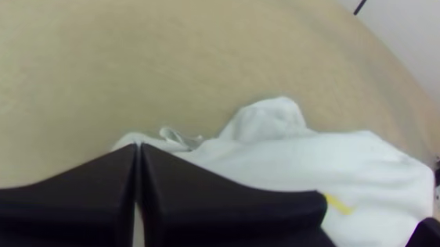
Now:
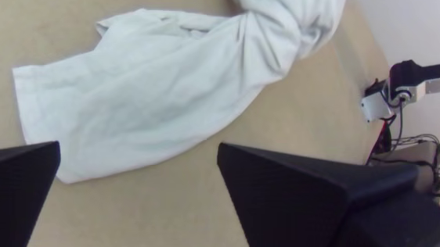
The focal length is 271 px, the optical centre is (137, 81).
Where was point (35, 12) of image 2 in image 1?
out of view
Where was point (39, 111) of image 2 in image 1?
out of view
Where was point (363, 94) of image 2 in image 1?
[435, 179]
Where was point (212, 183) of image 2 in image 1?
out of view
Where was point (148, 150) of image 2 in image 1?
out of view
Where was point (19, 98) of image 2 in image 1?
out of view
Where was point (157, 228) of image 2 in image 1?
out of view
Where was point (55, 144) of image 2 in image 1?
on the gripper
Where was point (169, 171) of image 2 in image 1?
out of view
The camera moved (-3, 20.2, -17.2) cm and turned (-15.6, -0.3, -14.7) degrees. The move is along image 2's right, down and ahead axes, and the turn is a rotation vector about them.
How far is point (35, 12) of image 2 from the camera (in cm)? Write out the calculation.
In image 1: out of view, so can't triangulate
Depth by eye ~ 28.7 cm
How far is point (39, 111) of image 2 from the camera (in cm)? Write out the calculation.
In image 1: out of view, so can't triangulate
Depth by eye ~ 25.2 cm
